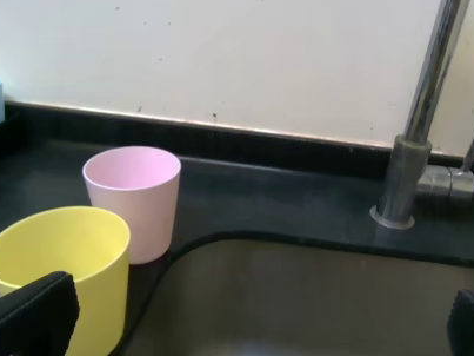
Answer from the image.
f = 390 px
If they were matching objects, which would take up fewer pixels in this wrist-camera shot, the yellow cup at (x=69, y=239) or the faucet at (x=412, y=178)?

The faucet.

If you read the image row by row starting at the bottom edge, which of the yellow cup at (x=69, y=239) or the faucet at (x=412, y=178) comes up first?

The yellow cup.

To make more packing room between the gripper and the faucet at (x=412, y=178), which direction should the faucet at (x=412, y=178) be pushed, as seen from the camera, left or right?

Right.

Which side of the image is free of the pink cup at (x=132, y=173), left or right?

Right.

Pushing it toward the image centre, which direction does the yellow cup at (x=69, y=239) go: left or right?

Right.

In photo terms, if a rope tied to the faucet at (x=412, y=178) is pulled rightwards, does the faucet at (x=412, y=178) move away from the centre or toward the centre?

Away from the centre.

